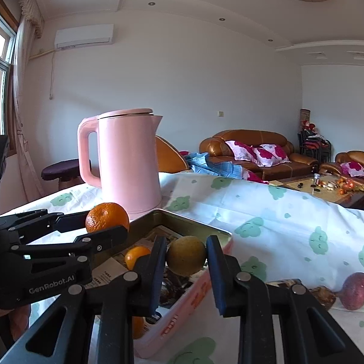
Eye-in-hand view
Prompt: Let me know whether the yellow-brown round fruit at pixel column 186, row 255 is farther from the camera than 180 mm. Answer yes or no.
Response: no

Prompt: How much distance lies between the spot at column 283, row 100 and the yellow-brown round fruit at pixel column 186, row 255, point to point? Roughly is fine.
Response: about 4291 mm

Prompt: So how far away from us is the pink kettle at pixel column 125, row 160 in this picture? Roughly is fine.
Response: about 357 mm

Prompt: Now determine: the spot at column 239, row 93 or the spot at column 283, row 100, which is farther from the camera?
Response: the spot at column 283, row 100

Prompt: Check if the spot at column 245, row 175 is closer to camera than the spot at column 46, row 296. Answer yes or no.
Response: no

